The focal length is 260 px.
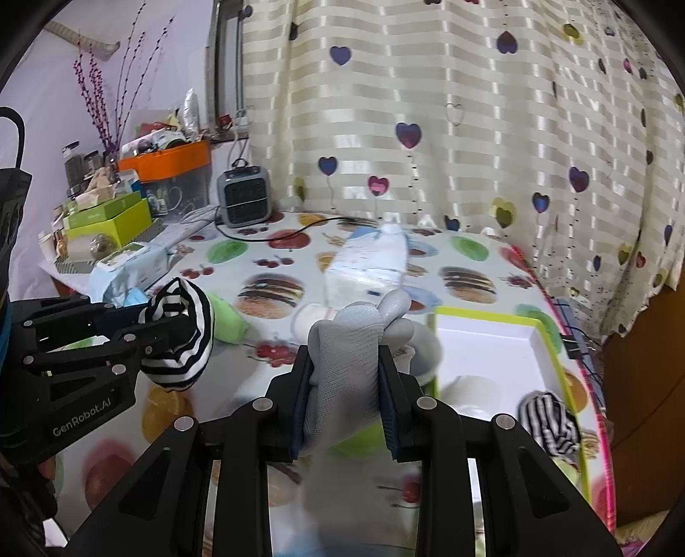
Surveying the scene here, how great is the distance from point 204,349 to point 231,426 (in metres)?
0.09

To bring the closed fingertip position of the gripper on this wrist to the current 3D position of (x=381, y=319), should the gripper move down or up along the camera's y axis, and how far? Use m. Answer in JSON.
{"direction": "up", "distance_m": 0.022}

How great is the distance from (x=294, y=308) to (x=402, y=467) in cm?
22.5

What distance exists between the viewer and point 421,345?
0.677 feet

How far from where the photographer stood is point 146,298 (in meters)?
0.29

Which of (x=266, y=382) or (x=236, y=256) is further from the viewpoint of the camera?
(x=236, y=256)

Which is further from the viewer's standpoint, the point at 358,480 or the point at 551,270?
the point at 551,270

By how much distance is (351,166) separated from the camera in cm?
54.6

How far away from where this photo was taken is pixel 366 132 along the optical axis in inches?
20.00

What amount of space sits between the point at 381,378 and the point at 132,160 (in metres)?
0.80

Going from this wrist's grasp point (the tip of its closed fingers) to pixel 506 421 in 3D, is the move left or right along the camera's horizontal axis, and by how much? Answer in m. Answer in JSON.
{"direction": "right", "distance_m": 0.049}

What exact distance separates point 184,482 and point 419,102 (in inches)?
24.79

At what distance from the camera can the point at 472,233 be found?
0.55 m

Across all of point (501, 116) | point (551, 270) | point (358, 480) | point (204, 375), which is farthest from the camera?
point (551, 270)

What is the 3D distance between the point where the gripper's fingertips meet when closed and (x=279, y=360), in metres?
0.15

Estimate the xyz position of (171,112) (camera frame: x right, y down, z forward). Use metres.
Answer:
(-0.499, -0.515, 0.528)

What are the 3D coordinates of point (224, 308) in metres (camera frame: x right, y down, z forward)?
(-0.145, 0.026, 0.305)

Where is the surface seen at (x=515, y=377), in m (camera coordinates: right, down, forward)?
(0.194, 0.100, 0.233)

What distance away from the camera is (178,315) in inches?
5.24

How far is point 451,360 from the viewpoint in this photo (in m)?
0.26

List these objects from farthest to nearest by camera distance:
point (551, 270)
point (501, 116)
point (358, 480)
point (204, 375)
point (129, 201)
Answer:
1. point (551, 270)
2. point (129, 201)
3. point (501, 116)
4. point (204, 375)
5. point (358, 480)

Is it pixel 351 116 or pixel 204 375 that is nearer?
pixel 204 375

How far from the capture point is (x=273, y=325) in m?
0.30

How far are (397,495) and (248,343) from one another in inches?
8.59

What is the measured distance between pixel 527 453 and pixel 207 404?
0.823 ft

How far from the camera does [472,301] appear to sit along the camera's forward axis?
0.35 metres

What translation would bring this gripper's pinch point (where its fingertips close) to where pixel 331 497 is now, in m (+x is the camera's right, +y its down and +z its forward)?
(-0.008, 0.121, 0.022)
